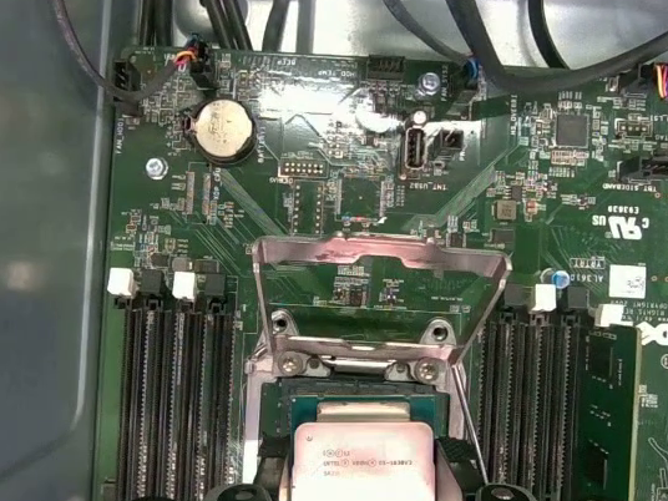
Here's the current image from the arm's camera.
Q: Is it more than 6.1cm from the camera to point column 39, row 56?
A: Yes.
Q: Point column 19, row 91 is how far from point column 315, row 170?
A: Roughly 9.1cm.
Q: How far into the scene is point column 19, row 91, counting from the camera?
A: Roughly 12.9cm.
Q: Along the viewing direction, how far away is point column 315, row 170?
A: Roughly 17.7cm.
Q: How far would I have to move to get from point column 39, row 56 to point column 201, row 385 in a straight line?
A: Roughly 11.2cm.
Q: camera to point column 256, row 85 distance pls
A: Roughly 17.9cm.
Q: what's the real distance point column 410, row 44 to point column 391, row 322
A: Roughly 10.7cm.
